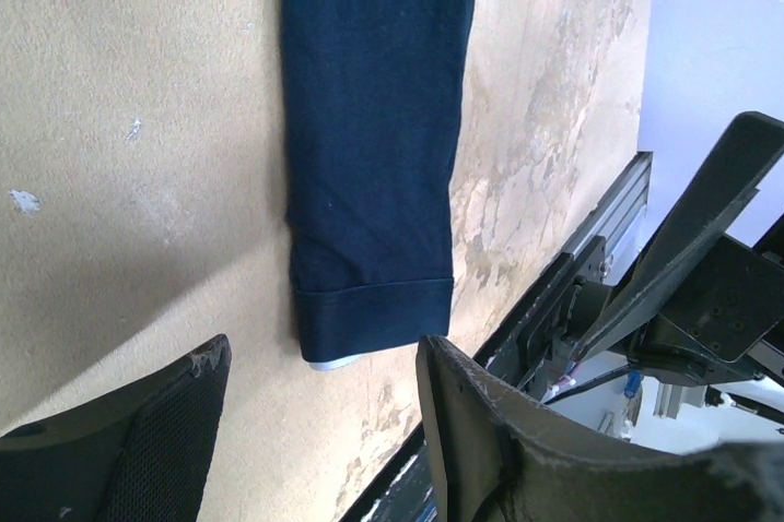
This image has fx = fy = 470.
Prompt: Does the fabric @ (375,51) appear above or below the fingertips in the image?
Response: In the image, the fabric @ (375,51) is above the fingertips.

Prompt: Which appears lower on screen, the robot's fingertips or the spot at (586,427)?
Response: The spot at (586,427) is lower in the photo.

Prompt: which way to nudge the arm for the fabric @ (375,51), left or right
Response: Looks like right.

